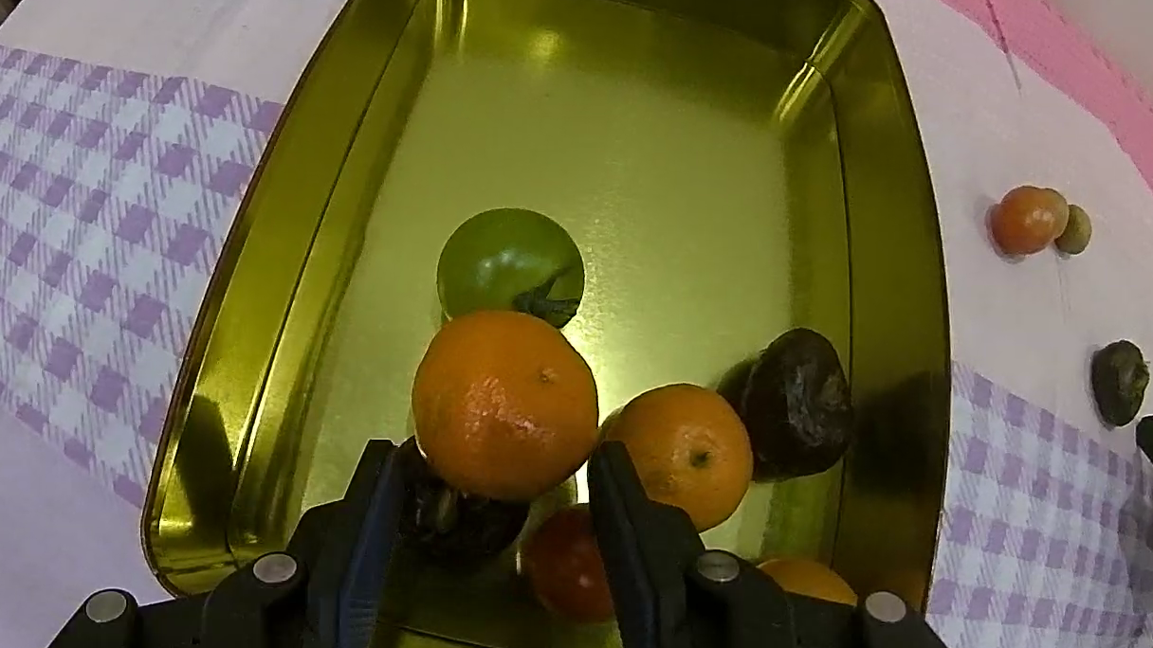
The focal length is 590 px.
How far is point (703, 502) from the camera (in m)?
0.127
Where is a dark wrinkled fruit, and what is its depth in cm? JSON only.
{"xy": [796, 404], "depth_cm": 13.3}
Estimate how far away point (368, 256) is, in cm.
17.1
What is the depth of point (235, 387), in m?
0.132
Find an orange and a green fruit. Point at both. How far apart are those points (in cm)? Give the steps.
Orange: pixel (506, 404), depth: about 11.0 cm
Green fruit: pixel (506, 261), depth: about 13.8 cm
Offset in the image plane: about 2.9 cm
Depth offset = 13.8 - 11.0 = 2.8 cm
Straight-line distance = sqrt(offset in the image plane^2 + depth offset^2) = sqrt(2.9^2 + 2.8^2) = 4.0 cm
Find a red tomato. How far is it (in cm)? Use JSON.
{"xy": [568, 565], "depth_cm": 12.1}
